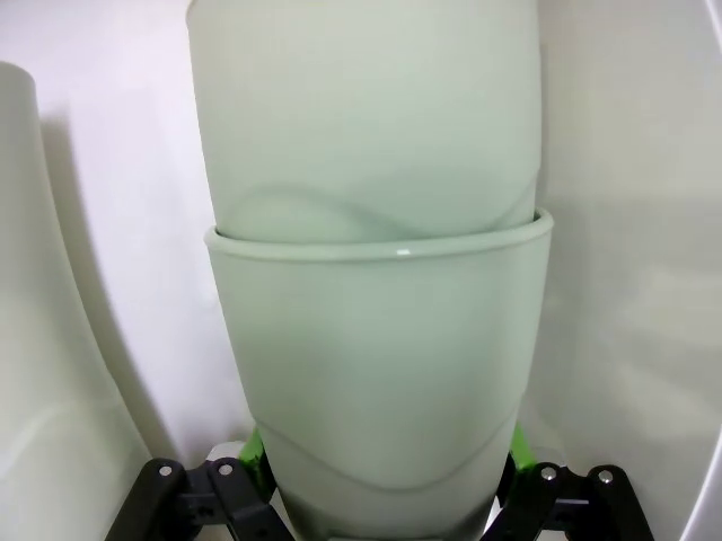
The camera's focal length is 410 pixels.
Input: Guess how far the surface at <148, 516> is from the lens. (Unit: cm) Tell me briefly.
Output: The depth of the surface at <148, 516> is 7.0 centimeters.
Input: Is the surface at <156, 513> further back in the scene than the surface at <521, 466>?
Output: no
Input: What is the distance between the camera and the surface at <230, 477> in cm? Tell me briefly.
Output: The surface at <230, 477> lies at roughly 8.8 centimeters from the camera.
Input: Quick one: depth of the surface at <573, 499> in cm? Tell me briefly.
Output: The camera sees the surface at <573, 499> at a depth of 7.9 centimeters.
